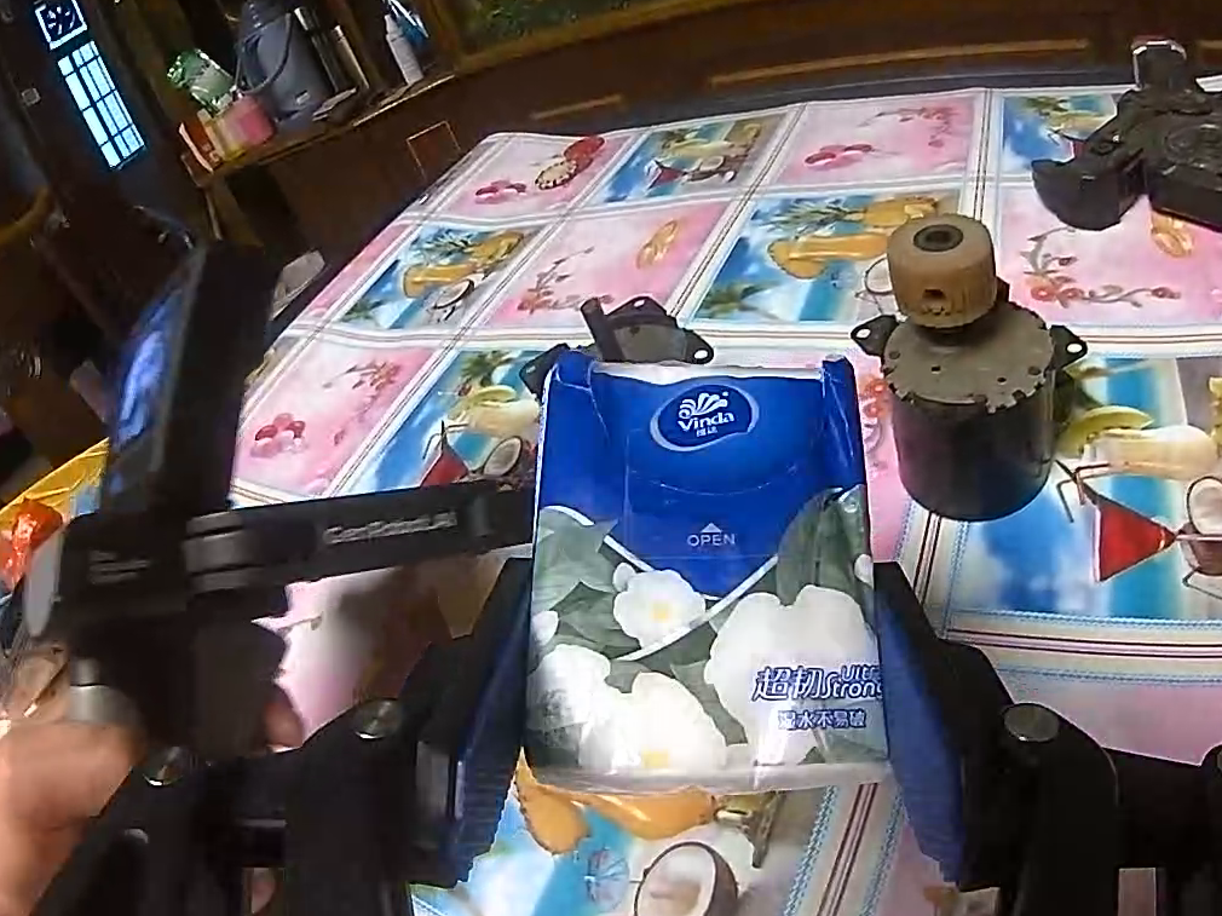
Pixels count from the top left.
In this image, the depth of the blue Vinda tissue pack is roughly 111 mm.
A grasp on the blue Vinda tissue pack requires a jaw opening of about 52 mm.
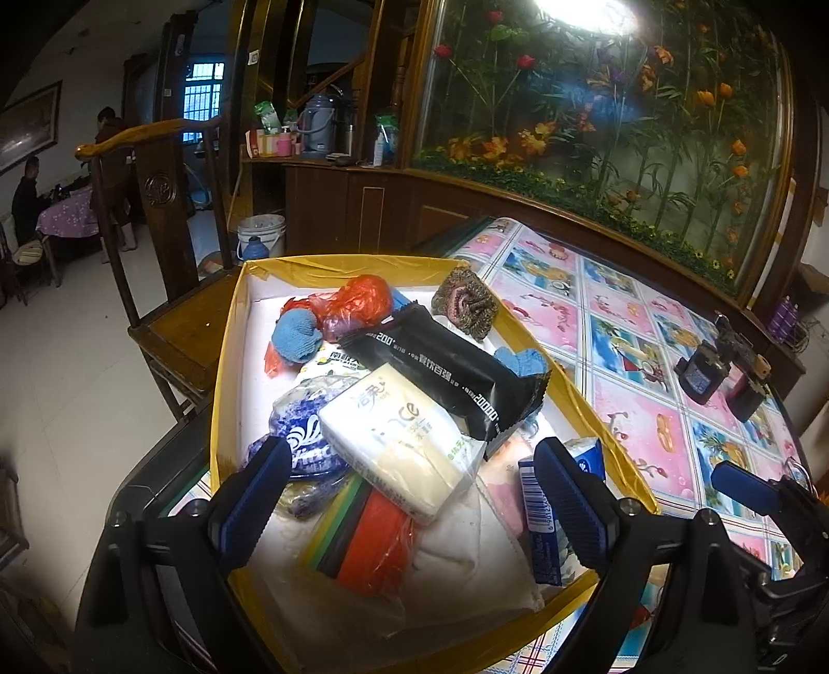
In this image, the depth of the yellow box is roughly 166 mm.
A grasp on the cream tissue pack requires a jaw opening of about 67 mm.
